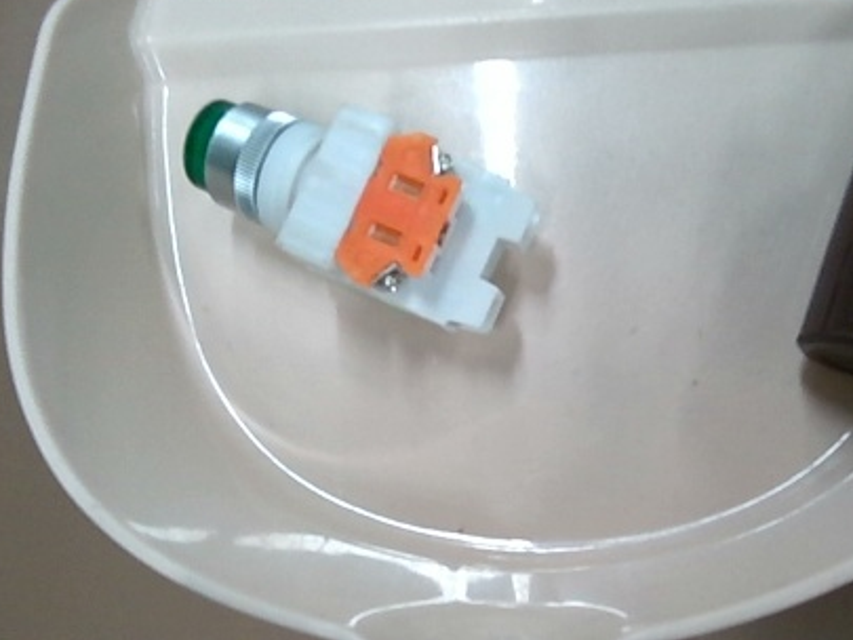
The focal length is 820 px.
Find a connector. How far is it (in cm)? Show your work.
Position in the image: (363, 201)
Endpoints: (197, 118), (495, 261)
Apparent size = sqrt((495 - 197)**2 + (261 - 118)**2) = 331 px
True size ~ 8.7 cm
Depth = focal length * true size / apparent size = 820 * 8.7 / 331 = 21.6 cm
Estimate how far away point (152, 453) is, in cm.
17.8
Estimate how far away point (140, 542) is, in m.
0.148
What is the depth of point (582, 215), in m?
0.217
